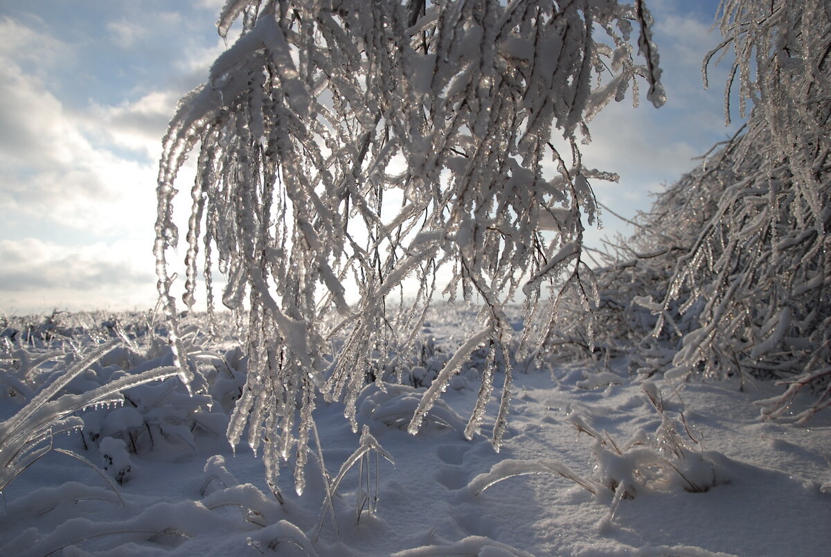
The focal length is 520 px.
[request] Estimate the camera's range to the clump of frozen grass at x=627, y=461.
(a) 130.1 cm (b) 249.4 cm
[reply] (a)
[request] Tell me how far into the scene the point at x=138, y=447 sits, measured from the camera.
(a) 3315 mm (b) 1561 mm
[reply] (b)
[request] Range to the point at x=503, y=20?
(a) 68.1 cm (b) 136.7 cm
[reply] (a)
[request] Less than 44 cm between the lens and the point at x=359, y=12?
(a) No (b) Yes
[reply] (a)
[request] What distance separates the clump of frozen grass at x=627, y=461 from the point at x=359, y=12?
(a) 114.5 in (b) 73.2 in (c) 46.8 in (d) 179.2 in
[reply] (c)
